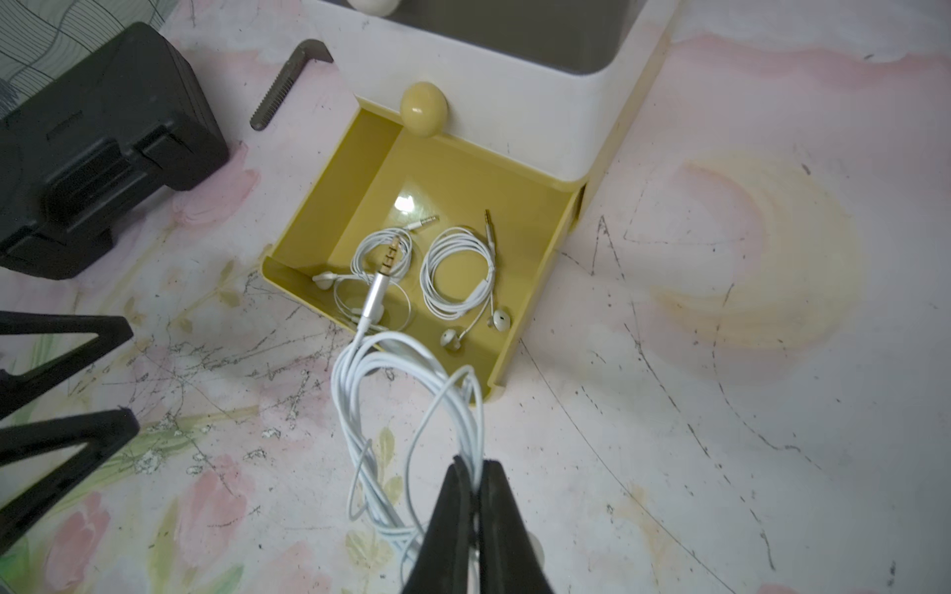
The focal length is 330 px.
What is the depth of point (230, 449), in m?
0.28
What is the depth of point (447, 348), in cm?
26.7
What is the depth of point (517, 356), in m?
0.26
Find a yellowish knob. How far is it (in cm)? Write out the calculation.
Location: (424, 110)
Edges: (400, 109), (447, 109)
Size in the image = 447 - 400 = 47 px
Real size ≈ 2.8 cm
Depth = focal length · real size / size in the image = 330 · 2.8 / 47 = 19.7 cm
